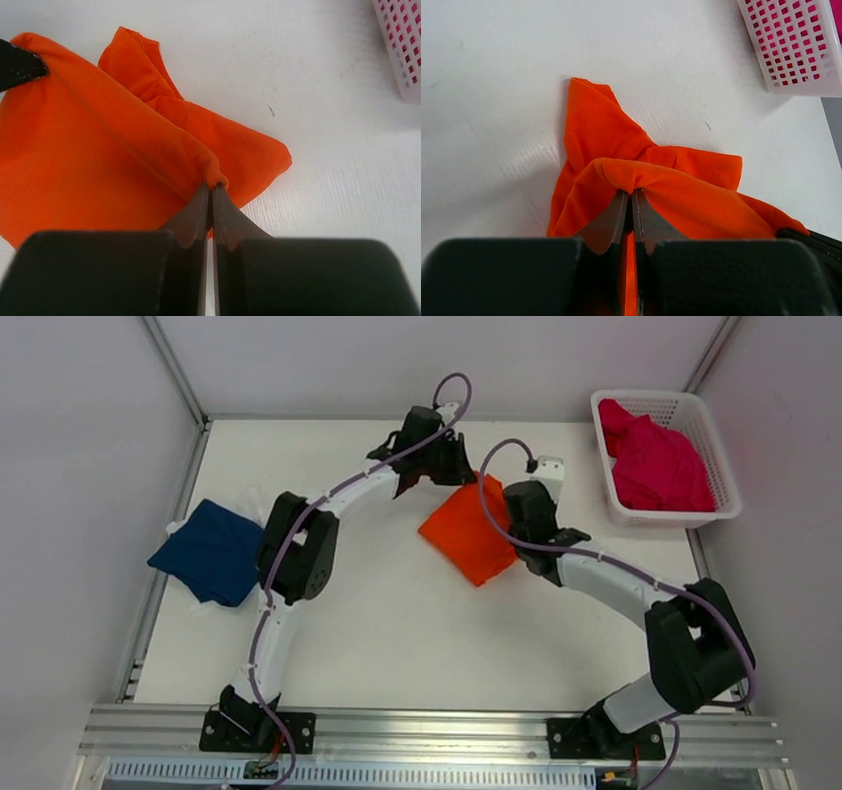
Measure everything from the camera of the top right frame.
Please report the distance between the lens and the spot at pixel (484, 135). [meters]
~0.188 m
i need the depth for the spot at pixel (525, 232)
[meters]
~0.202 m
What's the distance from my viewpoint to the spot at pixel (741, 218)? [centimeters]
~19.9 cm
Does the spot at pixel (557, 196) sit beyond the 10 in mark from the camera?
no
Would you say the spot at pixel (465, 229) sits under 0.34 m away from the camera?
yes
